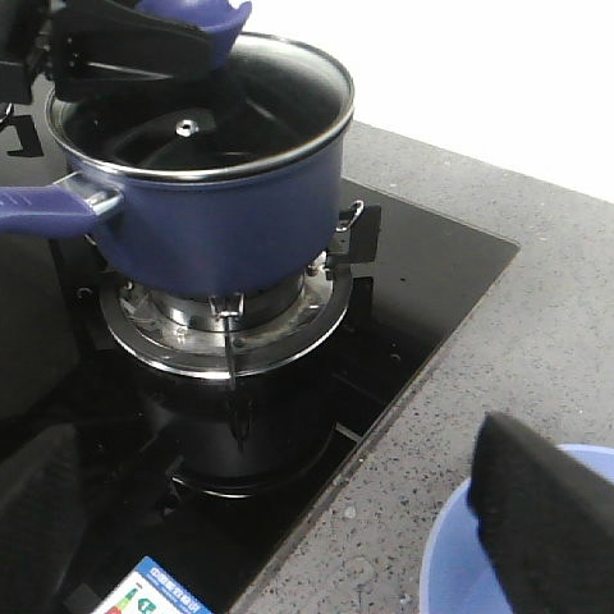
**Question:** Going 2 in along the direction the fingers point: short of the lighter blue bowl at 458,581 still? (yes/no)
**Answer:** Yes

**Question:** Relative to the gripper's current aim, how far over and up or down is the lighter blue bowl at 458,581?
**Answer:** Right: 3.0 in; down: 5.6 in

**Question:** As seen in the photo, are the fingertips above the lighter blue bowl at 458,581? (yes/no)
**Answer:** Yes

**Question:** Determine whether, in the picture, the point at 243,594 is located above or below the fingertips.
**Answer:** Below

